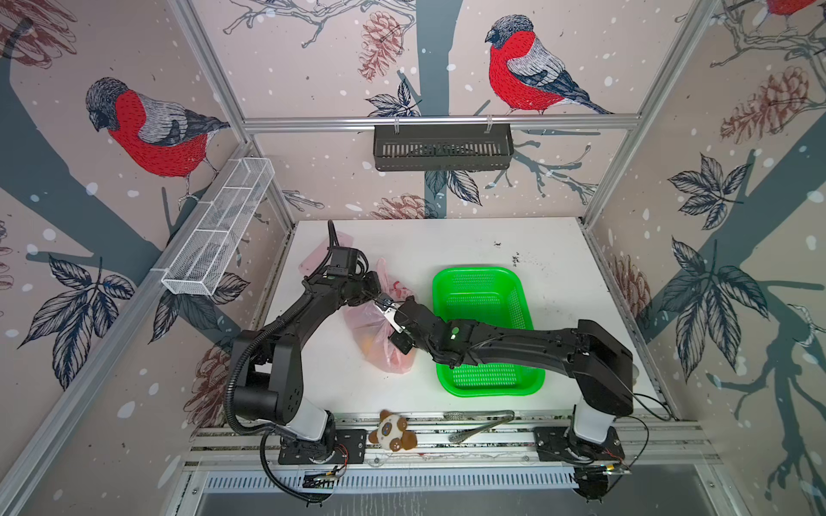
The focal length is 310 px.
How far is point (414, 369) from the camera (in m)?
0.865
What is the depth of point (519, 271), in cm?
110.6
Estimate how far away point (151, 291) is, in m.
0.613
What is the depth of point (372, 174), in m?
1.142
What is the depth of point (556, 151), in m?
1.077
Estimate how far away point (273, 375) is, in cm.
44.8
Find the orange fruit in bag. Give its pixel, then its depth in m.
(366, 346), 0.859 m
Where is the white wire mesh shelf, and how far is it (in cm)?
(198, 268), 71.4 cm
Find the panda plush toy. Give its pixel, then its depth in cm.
(392, 433), 73.8 cm
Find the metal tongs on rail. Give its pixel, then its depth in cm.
(458, 415), 80.4 cm
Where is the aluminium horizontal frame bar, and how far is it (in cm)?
(391, 121), 94.0 cm
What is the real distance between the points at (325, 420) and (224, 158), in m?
0.783
